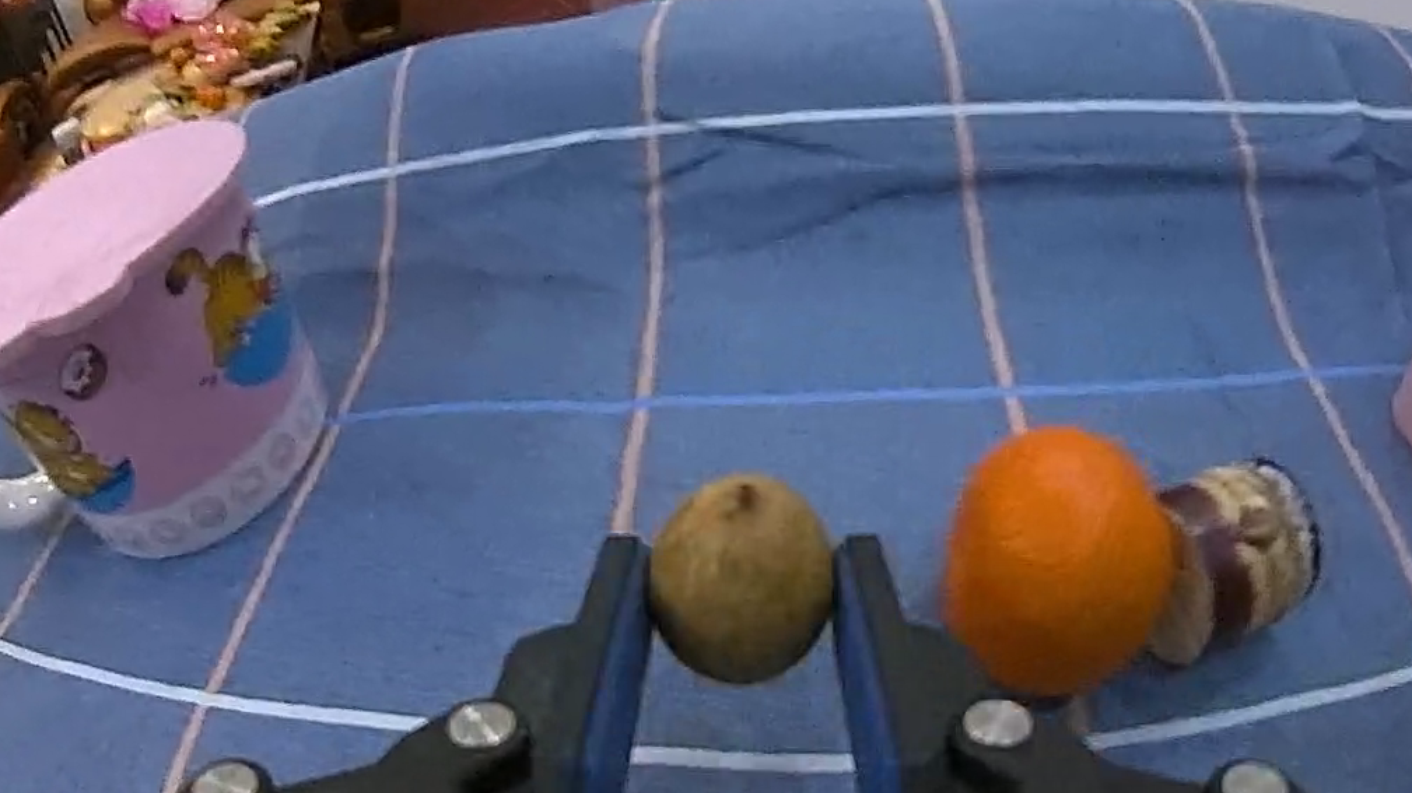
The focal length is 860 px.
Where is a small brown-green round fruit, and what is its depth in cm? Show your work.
Location: (745, 562)
Edges: (740, 474), (740, 684)
Span in pixels = 684 - 474 = 210 px
Real span ≈ 2.8 cm
Depth = focal length * real span / span in pixels = 860 * 2.8 / 210 = 11.5 cm
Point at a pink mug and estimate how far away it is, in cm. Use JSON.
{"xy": [122, 322], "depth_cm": 14.8}
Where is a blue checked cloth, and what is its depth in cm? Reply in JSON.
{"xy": [596, 266], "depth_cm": 24.5}
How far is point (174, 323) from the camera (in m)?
0.16
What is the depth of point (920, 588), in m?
0.17
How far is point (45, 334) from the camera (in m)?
0.13
